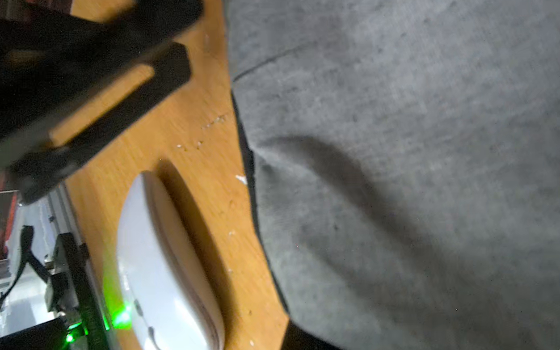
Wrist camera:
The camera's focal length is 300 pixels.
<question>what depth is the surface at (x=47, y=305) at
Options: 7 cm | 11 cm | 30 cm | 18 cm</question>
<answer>30 cm</answer>
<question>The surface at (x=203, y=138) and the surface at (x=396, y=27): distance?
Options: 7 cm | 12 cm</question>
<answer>12 cm</answer>
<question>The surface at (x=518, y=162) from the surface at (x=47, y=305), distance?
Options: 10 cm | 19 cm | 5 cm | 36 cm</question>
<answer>36 cm</answer>
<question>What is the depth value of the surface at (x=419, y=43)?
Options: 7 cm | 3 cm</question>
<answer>7 cm</answer>
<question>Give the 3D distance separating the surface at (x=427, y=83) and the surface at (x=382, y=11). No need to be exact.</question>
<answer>2 cm</answer>
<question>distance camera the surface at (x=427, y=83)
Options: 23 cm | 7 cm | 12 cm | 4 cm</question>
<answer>7 cm</answer>
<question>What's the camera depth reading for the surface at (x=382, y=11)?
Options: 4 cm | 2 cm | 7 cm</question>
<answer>7 cm</answer>
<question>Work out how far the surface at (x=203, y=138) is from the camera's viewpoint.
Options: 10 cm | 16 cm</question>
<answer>16 cm</answer>
